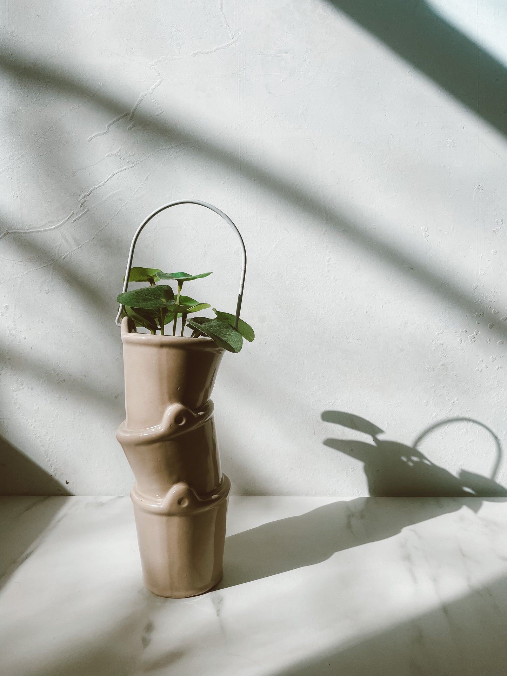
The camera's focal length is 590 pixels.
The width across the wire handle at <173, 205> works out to 8 cm.
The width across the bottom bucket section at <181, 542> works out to 6 cm.
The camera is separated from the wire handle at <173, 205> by 44 cm.
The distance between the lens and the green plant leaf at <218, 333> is 40 cm.
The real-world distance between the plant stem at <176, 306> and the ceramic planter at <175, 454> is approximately 10 cm.
